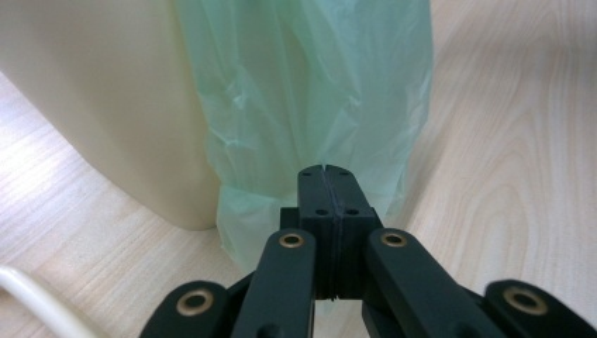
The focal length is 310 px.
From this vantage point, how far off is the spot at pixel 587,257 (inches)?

Its depth is about 5.9 in.

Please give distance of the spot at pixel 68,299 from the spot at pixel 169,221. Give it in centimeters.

My estimate is 5.7 cm.

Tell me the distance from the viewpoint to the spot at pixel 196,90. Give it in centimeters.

Maybe 12.0 cm.

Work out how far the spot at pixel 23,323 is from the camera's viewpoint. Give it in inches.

Roughly 5.5 in.

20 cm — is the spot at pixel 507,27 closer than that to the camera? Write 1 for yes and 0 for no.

0

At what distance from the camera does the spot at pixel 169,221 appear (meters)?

About 0.170 m from the camera.

